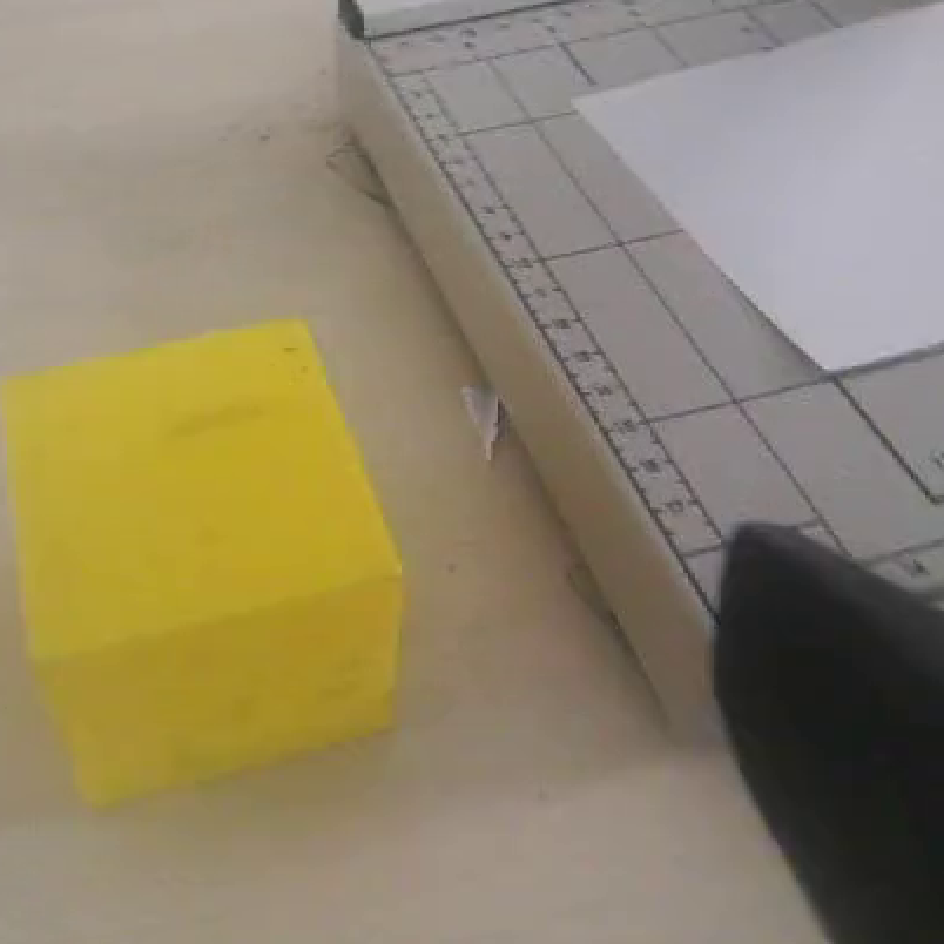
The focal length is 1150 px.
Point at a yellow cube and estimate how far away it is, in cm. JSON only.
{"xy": [193, 545], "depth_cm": 18.7}
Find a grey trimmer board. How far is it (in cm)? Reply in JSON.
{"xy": [543, 285], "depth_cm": 26.1}
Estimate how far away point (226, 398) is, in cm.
20.9
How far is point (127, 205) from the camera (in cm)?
34.1
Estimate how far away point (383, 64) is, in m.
0.321
